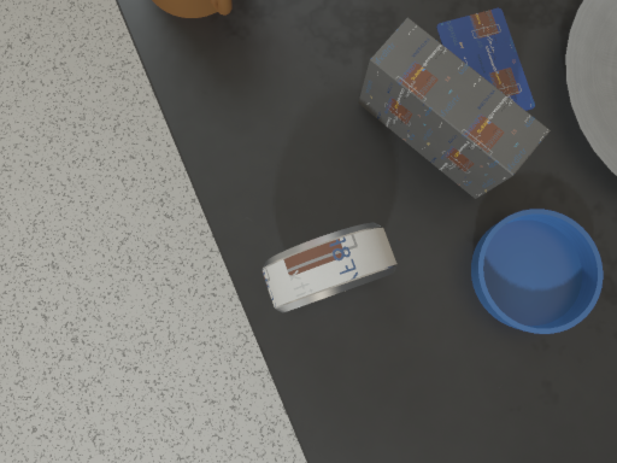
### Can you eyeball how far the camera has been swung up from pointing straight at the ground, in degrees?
8°

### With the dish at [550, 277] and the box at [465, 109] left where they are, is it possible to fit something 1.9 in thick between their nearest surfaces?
No

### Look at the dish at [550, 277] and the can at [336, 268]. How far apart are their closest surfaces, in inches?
2.5 in

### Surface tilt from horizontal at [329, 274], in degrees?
5°

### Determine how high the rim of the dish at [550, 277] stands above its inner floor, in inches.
0.8 in

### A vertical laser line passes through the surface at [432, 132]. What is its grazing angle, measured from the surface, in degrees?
0°

